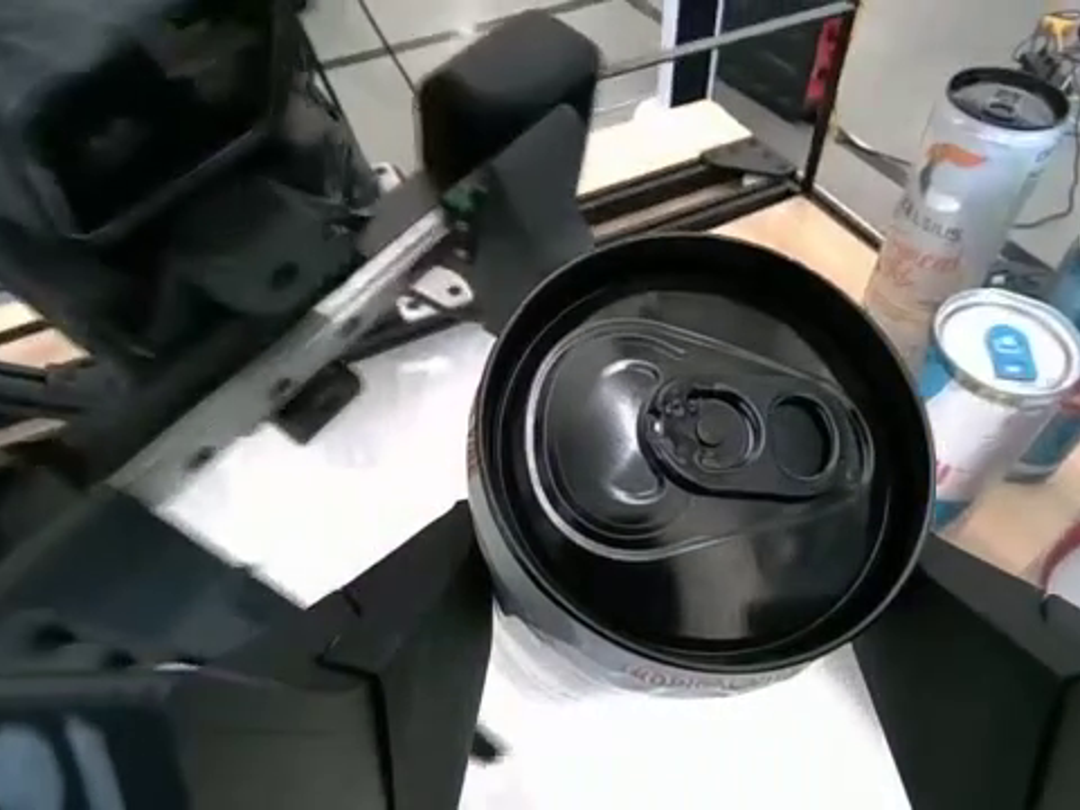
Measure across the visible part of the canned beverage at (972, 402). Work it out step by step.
True size: about 5.2 cm
Edge pixels: (924, 366), (1027, 443)
Size in the image = sqrt((1027 - 924)^2 + (443 - 366)^2) = 129 px
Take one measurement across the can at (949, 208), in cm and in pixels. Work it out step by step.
True size: about 5.6 cm
Edge pixels: (907, 186), (1004, 238)
Size in the image = sqrt((1004 - 907)^2 + (238 - 186)^2) = 110 px
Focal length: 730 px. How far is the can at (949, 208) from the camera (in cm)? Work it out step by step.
Distance = focal length * true size / size in the image = 730 * 5.6 / 110 = 37.2 cm
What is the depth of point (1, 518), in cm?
11.6
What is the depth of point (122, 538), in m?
0.116
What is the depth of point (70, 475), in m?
0.122
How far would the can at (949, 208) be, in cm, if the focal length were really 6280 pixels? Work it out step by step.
Distance = focal length * true size / size in the image = 6280 * 5.6 / 110 = 319.7 cm
